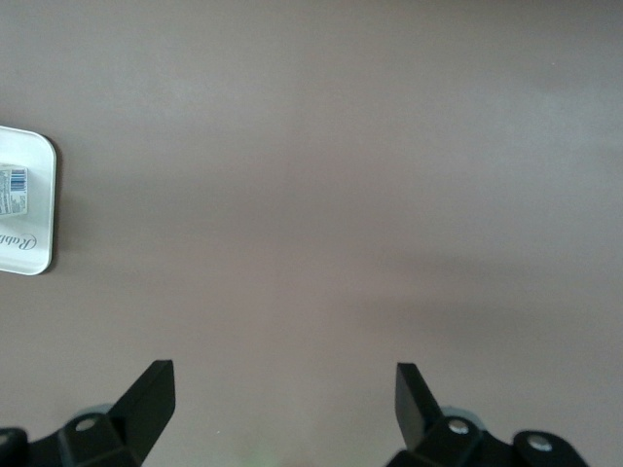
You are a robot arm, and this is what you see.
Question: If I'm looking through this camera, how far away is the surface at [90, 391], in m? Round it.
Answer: about 0.63 meters

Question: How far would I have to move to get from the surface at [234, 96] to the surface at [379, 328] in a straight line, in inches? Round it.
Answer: about 16 inches

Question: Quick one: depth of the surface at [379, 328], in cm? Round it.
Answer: about 60 centimeters

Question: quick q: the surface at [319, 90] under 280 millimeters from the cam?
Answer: nope

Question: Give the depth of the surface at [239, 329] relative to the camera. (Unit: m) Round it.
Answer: about 0.61 meters

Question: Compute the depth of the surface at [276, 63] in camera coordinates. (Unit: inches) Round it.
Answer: about 21 inches

